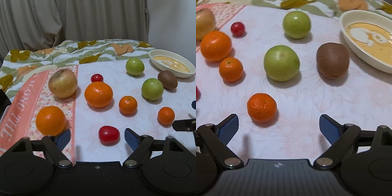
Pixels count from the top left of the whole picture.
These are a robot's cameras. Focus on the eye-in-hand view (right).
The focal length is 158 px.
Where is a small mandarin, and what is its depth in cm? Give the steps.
Location: (261, 106)
Opposite edges: (247, 109), (277, 107)
Size in the image = √((277 - 247)² + (109 - 107)²) = 30 px
True size ≈ 3.6 cm
Depth = focal length · true size / size in the image = 158 · 3.6 / 30 = 19.0 cm
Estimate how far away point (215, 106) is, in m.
0.210
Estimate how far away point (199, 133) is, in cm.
8.0
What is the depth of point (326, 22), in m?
0.338
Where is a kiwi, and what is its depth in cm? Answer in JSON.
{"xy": [332, 60], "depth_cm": 21.5}
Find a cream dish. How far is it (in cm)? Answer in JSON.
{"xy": [380, 42], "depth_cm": 28.6}
